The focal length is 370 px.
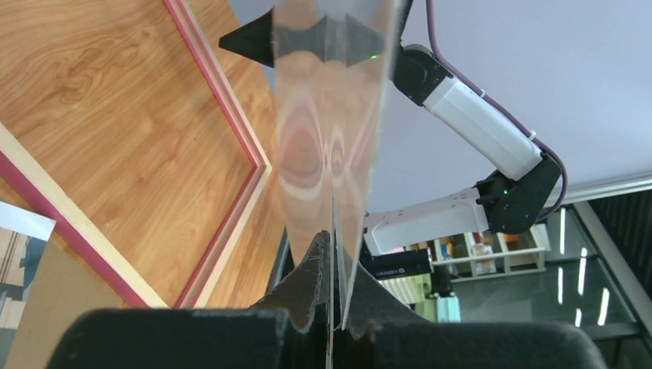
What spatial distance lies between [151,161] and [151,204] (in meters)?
0.048

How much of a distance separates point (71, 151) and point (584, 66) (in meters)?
0.854

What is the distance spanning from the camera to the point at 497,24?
2.257ft

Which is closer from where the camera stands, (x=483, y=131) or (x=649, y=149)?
(x=483, y=131)

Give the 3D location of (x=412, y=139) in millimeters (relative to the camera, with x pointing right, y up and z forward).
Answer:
(204, 107, 869)

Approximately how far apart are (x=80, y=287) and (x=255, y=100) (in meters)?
0.449

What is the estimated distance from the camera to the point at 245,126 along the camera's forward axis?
59.2 cm

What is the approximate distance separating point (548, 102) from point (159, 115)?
0.748 metres

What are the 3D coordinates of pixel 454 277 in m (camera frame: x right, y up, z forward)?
(1.555, -1.124, 4.361)

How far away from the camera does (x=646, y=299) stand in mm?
3494

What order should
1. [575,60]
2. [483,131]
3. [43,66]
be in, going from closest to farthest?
[43,66], [483,131], [575,60]

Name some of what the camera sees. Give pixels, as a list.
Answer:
- clear sheet [334, 115]

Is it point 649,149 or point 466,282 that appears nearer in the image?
point 649,149

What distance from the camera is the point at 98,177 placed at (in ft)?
1.114

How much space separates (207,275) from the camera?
0.439 metres

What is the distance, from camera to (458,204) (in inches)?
22.49

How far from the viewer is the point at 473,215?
56.5 centimetres

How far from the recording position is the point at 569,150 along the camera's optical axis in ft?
2.702
